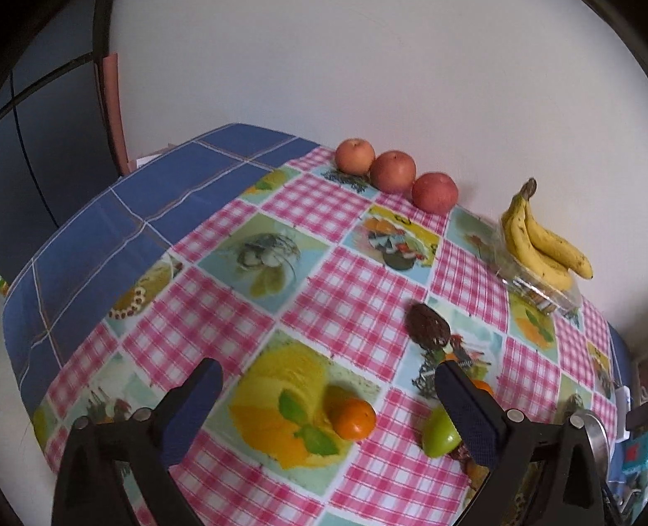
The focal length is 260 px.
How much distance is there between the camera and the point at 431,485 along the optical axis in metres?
0.14

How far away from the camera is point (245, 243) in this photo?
299mm

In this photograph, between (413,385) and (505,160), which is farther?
(505,160)

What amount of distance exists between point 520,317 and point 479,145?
29.5 cm

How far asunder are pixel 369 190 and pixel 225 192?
0.763 ft

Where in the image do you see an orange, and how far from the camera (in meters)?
(354, 418), 0.162 meters

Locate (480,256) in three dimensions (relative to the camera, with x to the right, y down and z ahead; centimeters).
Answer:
(24.6, -1.5, 35.0)

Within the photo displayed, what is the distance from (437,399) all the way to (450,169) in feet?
1.29

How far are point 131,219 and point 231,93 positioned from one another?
0.44 metres

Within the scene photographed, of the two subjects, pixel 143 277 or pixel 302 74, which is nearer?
pixel 143 277

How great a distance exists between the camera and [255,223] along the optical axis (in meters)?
0.32

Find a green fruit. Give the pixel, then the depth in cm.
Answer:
[439,435], 15.5 cm

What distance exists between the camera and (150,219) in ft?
1.01

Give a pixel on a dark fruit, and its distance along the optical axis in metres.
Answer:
(427, 325), 0.225 metres

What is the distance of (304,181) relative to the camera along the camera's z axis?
0.40 metres

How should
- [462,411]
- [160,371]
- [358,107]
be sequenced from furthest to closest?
[358,107]
[160,371]
[462,411]

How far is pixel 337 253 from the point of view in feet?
1.00

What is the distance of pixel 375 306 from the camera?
0.862ft

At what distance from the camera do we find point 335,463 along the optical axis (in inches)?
6.21

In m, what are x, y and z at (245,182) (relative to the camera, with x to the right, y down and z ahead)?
(-0.126, -0.133, 0.385)
